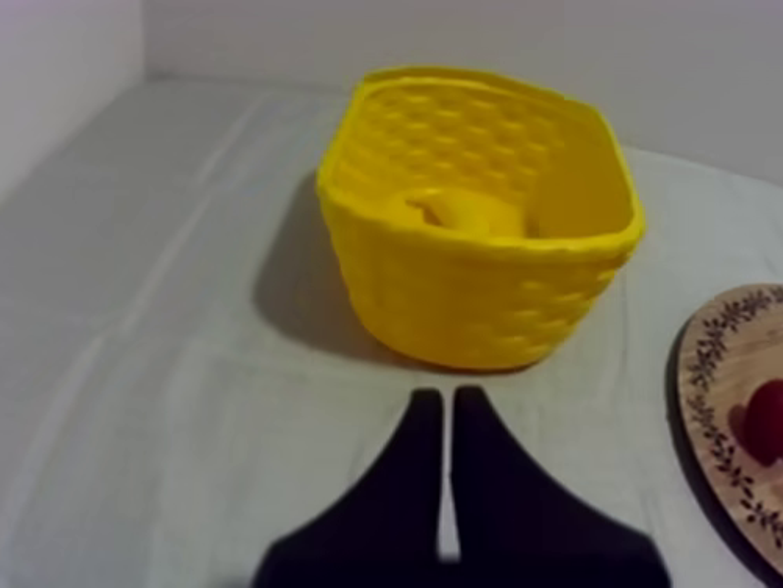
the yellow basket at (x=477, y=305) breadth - 7.2 inches.
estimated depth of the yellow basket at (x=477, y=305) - 13.5 inches.
